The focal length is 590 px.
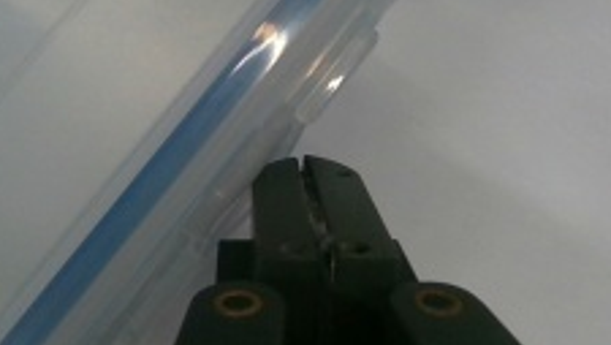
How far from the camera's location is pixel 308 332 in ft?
0.26

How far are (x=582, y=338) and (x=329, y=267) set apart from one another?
0.09 meters

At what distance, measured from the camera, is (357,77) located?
0.15m

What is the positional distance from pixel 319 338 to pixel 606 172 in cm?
10.2

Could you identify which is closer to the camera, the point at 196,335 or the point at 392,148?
the point at 196,335

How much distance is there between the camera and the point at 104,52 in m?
0.16

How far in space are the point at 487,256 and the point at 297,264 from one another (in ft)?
0.26

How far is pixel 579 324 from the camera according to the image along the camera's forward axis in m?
0.14

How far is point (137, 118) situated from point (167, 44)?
0.85 inches

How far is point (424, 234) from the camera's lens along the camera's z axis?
146mm

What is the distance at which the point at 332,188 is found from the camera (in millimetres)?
102

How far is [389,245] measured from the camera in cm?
8.2

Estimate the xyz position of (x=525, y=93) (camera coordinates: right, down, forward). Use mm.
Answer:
(54, -20, 152)

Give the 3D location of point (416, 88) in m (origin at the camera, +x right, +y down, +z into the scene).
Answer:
(0.028, -0.021, 0.152)

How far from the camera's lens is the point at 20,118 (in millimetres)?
156

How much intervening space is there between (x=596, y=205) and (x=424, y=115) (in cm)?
4.6

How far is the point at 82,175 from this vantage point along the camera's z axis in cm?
15.4

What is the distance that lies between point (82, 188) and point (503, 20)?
4.63 inches

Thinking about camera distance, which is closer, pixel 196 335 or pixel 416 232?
pixel 196 335

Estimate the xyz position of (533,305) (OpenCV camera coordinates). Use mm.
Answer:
(53, 31, 144)

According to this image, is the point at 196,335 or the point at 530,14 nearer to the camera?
the point at 196,335
